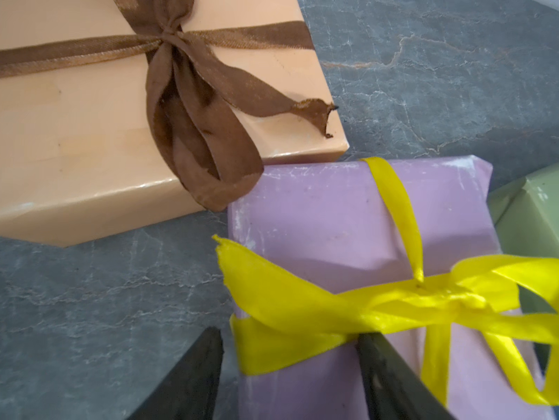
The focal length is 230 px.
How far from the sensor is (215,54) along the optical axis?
0.398 ft

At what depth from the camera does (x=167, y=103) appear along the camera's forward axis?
0.109m

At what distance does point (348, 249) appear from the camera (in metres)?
0.102

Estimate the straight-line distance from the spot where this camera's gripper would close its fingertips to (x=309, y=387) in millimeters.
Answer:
17

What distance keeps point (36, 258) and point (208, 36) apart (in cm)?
16.0

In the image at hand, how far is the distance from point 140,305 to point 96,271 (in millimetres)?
34

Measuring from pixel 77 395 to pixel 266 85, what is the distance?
19.2cm

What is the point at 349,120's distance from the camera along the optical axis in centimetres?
21.1

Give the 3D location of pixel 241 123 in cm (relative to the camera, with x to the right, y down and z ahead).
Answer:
(-1.8, -4.0, 11.5)

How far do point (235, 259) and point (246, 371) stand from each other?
0.127 feet

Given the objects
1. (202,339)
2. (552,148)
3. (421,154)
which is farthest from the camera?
(552,148)

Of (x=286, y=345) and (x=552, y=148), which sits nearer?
(x=286, y=345)

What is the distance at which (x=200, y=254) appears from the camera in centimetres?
16.4

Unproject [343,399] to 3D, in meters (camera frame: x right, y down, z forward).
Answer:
(0.024, 0.066, 0.088)

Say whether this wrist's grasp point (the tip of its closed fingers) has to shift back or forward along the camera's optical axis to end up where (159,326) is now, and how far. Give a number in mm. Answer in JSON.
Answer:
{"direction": "forward", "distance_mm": 55}

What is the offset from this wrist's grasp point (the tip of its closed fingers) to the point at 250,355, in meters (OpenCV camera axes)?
(-0.013, 0.001, -0.008)

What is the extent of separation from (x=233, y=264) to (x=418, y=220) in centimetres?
8.5

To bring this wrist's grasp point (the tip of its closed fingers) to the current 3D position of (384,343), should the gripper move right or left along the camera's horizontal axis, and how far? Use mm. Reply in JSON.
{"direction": "right", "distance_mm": 34}

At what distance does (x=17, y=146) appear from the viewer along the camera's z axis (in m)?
0.100

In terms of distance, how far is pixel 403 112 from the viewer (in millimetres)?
225

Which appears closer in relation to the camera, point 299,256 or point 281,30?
point 299,256

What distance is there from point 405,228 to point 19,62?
0.602 feet

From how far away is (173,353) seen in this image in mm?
149

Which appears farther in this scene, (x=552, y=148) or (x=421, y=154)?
(x=552, y=148)

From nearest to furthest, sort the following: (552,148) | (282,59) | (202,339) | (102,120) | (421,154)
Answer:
1. (202,339)
2. (102,120)
3. (282,59)
4. (421,154)
5. (552,148)

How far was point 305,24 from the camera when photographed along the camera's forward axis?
0.456 ft

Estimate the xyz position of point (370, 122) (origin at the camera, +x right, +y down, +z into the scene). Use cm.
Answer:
(8.4, -7.5, 21.5)
